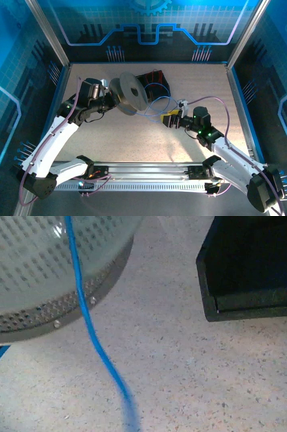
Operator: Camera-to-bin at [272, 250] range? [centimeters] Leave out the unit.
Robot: 39.2
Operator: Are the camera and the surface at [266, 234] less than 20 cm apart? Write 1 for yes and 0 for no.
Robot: 0
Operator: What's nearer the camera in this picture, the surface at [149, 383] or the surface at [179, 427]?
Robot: surface at [179, 427]
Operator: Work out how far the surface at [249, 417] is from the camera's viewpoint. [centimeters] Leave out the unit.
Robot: 27.8
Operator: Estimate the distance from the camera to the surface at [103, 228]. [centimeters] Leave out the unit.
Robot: 16.5
